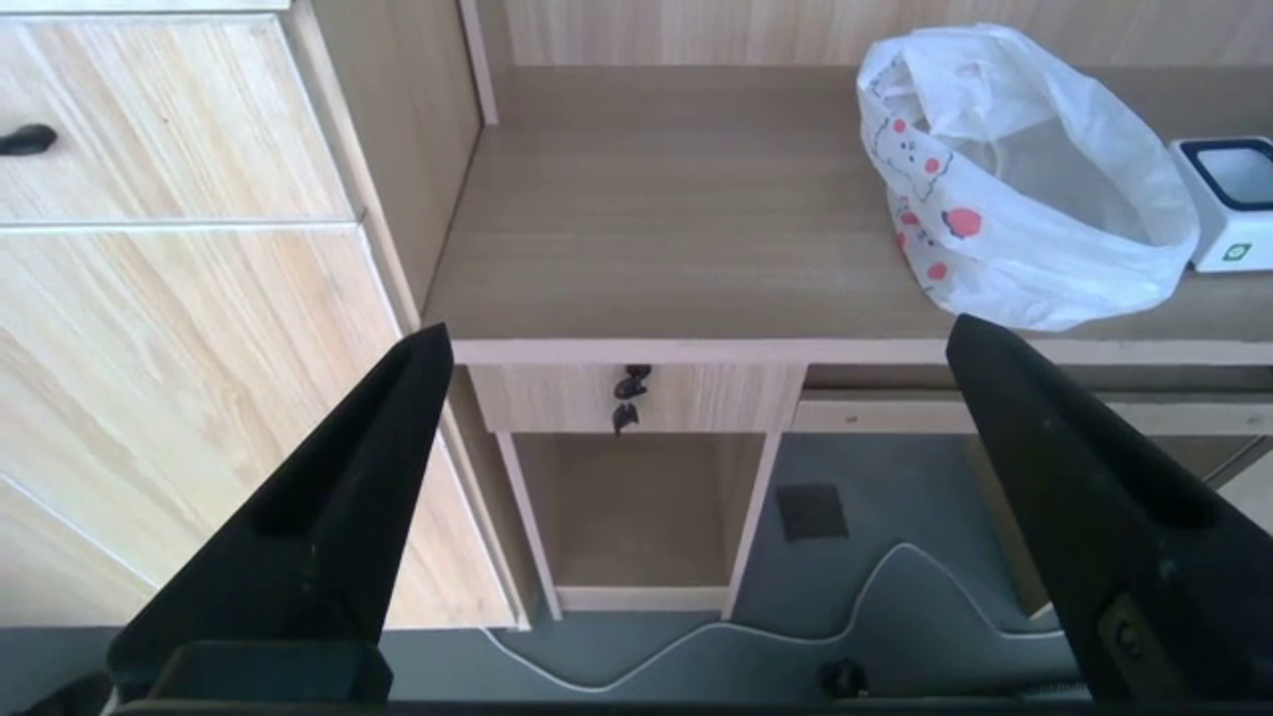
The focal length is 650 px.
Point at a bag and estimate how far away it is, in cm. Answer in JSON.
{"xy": [1045, 215], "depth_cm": 47.3}
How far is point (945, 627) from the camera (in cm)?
104.3
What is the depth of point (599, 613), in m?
1.05
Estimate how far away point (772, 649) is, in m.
1.02
